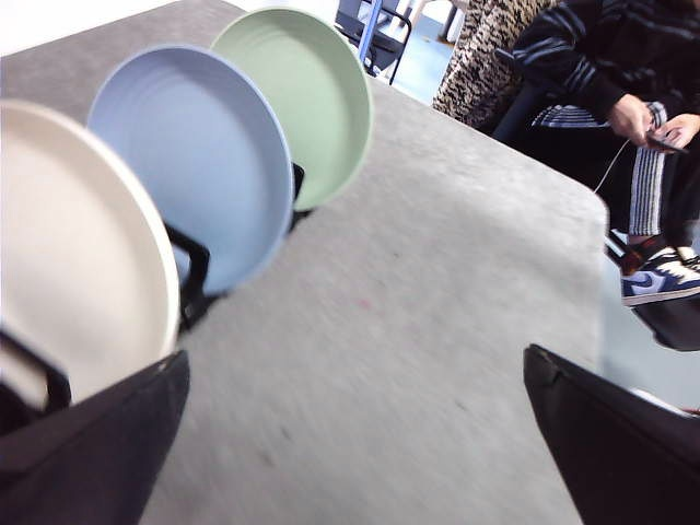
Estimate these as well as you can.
Prompt: Could you estimate how far the surface at 361,243 is from the camera?
A: 1.668 meters B: 0.337 meters C: 0.979 meters D: 0.574 meters
Response: D: 0.574 meters

Prompt: From the camera's viewpoint, is the surface at 516,158 closer in than the surface at 362,174?
A: No B: Yes
Response: A: No

Prompt: Please tell me the depth of the surface at 506,397 as seen from the camera.
A: 0.482 meters B: 0.864 meters C: 0.269 meters
Response: A: 0.482 meters

